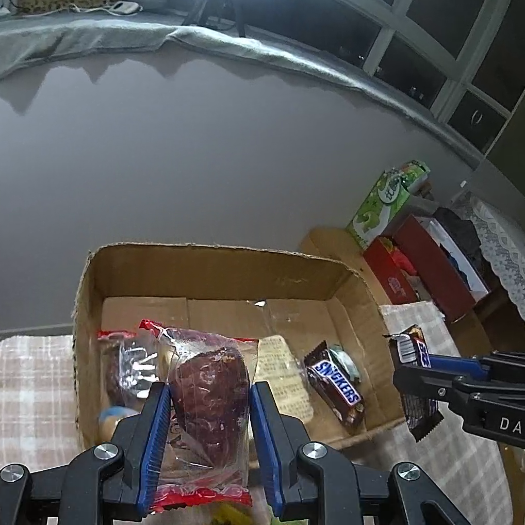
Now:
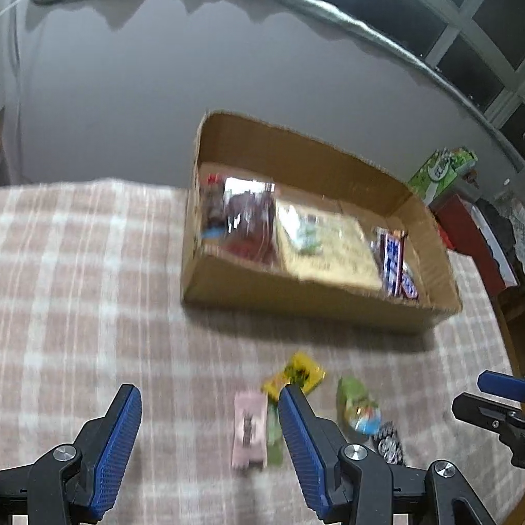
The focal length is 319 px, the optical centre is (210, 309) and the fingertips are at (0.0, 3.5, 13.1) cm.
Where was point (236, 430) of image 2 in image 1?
out of view
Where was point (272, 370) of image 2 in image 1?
out of view
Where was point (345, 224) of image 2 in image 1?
[266, 352]
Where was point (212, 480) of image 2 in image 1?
out of view
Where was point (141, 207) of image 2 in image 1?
[46, 371]
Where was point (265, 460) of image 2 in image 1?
out of view
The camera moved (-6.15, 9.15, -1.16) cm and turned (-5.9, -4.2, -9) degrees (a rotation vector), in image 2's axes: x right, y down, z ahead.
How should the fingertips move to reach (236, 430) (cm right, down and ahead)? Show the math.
Same point in image 1: out of view, so can't triangulate
Depth ≈ 19.3 cm
Right of the camera ≈ 1.7 cm
Down from the camera ≈ 7.8 cm
From the fingertips = (right, down, depth) - fingertips = (1.7, 7.8, 19.3) - (0.0, 3.5, 13.1) = (1.7, 4.3, 6.2) cm
Between the fingers? no
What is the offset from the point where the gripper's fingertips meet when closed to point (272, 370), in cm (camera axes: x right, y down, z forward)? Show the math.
Same point in image 1: out of view, so can't triangulate
Depth ≈ 22.0 cm
Right of the camera ≈ 4.4 cm
Down from the camera ≈ 4.3 cm
From the fingertips = (right, down, depth) - fingertips = (4.4, 4.3, 22.0) - (0.0, 3.5, 13.1) = (4.4, 0.8, 8.9) cm
Between the fingers? no
